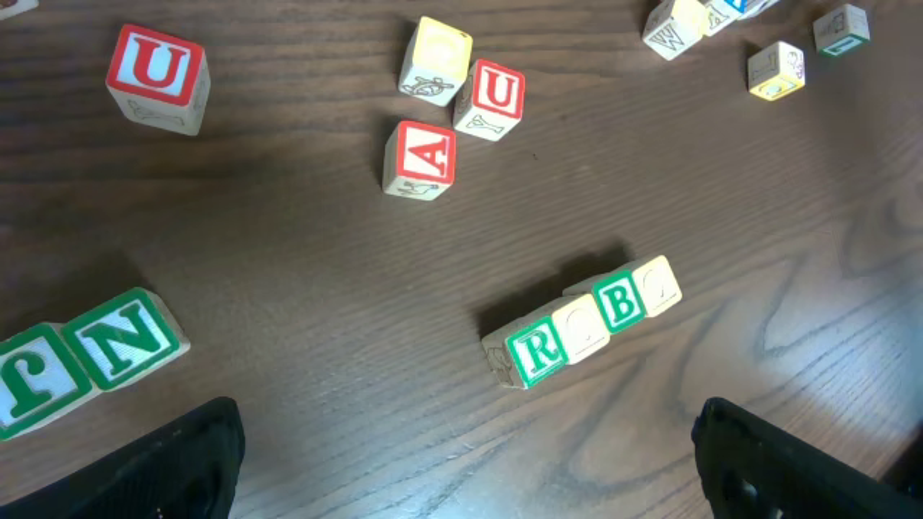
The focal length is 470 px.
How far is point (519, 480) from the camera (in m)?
0.257
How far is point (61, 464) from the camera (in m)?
0.184
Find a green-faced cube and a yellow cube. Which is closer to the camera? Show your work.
Green-faced cube: at (126, 338), depth ~ 17.3 cm
Yellow cube: at (776, 64), depth ~ 36.8 cm
Compare the depths: 17.3 < 36.8
Closer to the camera: green-faced cube
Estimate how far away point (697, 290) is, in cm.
33.2
